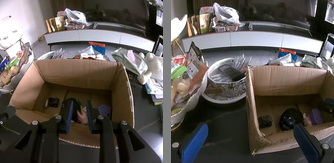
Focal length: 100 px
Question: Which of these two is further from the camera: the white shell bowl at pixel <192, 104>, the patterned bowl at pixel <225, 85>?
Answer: the patterned bowl

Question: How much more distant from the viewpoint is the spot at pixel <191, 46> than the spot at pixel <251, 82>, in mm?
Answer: 122 mm

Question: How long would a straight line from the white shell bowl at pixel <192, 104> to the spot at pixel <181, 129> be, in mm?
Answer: 135 mm

